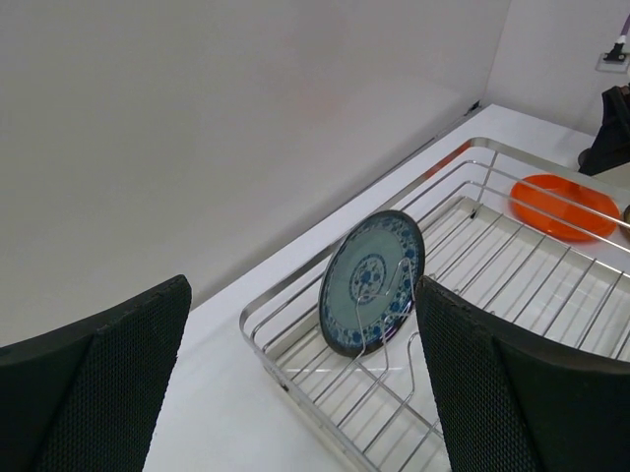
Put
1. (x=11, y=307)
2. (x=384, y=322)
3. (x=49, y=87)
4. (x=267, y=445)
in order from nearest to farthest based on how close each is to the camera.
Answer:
(x=49, y=87) → (x=11, y=307) → (x=267, y=445) → (x=384, y=322)

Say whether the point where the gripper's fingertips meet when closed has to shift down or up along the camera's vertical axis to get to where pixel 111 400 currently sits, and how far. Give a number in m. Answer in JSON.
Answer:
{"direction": "down", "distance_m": 0.024}

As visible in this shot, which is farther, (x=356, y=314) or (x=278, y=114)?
(x=278, y=114)

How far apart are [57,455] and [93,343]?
22mm

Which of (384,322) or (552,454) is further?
(384,322)

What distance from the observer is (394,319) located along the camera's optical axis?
0.421 metres

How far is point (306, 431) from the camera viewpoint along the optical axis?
15.07 inches

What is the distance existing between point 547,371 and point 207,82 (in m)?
0.356

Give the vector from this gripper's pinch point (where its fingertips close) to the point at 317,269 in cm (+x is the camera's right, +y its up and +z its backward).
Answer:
(0.9, -2.4, -37.5)

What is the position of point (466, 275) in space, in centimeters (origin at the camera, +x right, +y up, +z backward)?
(19.0, -4.6, -48.4)

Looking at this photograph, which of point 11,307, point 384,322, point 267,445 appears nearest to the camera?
point 11,307

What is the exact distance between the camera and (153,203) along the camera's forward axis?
14.63 inches

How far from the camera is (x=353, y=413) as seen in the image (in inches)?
14.57

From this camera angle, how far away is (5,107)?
25.1 cm

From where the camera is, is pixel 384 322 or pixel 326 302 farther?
pixel 384 322

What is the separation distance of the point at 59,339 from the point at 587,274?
557 millimetres

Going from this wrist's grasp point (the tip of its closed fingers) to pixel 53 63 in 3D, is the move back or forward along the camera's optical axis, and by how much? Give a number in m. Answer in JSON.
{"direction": "forward", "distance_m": 0.109}

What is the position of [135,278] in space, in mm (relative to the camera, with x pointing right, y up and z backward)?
(-188, -41, -403)

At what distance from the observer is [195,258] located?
453 mm

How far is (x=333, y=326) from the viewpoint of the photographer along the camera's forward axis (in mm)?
361

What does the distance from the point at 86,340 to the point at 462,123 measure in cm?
86.9

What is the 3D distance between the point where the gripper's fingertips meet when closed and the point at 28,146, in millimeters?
247

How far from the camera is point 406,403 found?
0.371 metres

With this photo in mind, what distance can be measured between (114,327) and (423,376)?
35.9cm

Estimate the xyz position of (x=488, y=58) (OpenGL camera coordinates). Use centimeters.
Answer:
(35.8, 37.4, -79.0)

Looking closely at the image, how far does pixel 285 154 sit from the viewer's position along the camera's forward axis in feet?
1.571

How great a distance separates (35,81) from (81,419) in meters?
0.263
